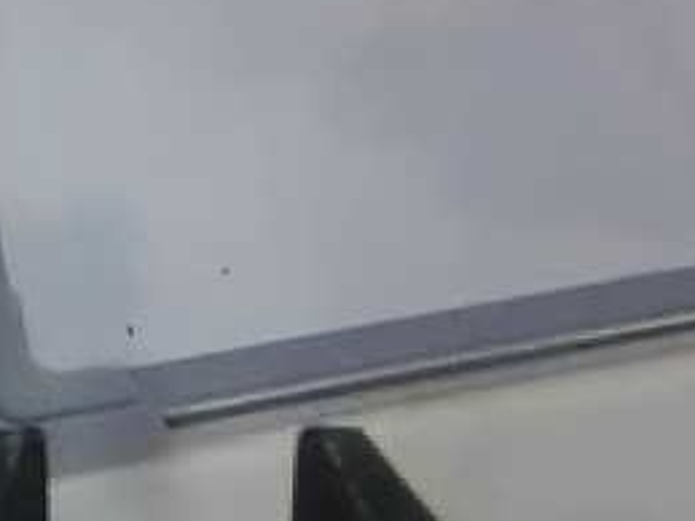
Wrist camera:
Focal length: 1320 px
Input: Kindly provide the distance between the point at <202, 49> and the point at <95, 328>. Measure in mm. Tell me briefly.
Output: It comes to 81 millimeters.
Input: Depth estimate for the point at <122, 218>, please. Measure in mm. Tell me briefly.
Output: The point at <122, 218> sits about 314 millimeters away.
Input: Taking 700 millimeters as the threshold, is the point at <202, 49> beyond it from the camera? Return a boolean.
Output: False
Input: Find the depth of the point at <186, 245>. Measure in mm. Tell me briefly.
Output: About 315 millimeters.
Input: Is the gap between the camera and the point at <95, 328> smaller than 400 millimeters? Return a boolean.
Output: True
Input: Give me the depth of the point at <256, 98>. Measure in mm. Tell me briefly.
Output: 334 millimeters, roughly.
